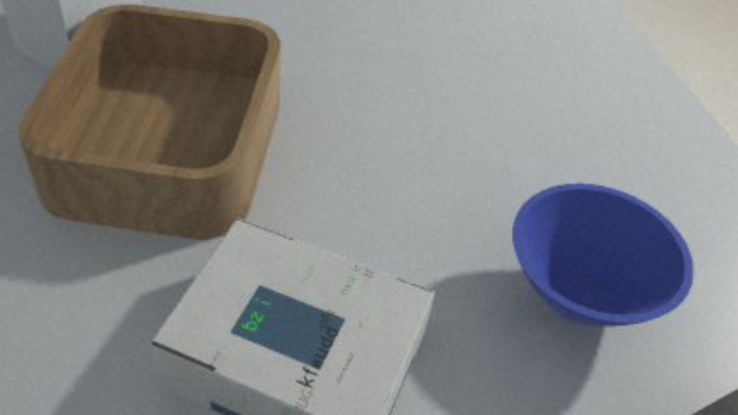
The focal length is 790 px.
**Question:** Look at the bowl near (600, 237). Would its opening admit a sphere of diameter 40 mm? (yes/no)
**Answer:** yes

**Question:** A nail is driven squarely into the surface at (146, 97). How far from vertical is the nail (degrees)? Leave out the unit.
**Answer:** 0

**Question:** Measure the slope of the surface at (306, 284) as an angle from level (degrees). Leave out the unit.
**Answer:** 0

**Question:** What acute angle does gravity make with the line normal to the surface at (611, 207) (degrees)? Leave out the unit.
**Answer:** 63

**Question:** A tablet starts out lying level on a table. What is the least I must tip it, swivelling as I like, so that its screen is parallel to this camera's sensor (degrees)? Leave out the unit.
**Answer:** 42

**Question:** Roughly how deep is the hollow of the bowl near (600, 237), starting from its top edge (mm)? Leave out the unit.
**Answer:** 40

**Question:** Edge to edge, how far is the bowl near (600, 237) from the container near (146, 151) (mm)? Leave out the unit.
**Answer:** 140

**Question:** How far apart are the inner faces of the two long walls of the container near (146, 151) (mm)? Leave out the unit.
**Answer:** 109

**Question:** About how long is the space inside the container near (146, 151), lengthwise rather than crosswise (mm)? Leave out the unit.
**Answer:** 126

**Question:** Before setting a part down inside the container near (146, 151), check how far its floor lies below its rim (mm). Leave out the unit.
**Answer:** 41

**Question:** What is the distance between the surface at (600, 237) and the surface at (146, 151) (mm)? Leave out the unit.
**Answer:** 259

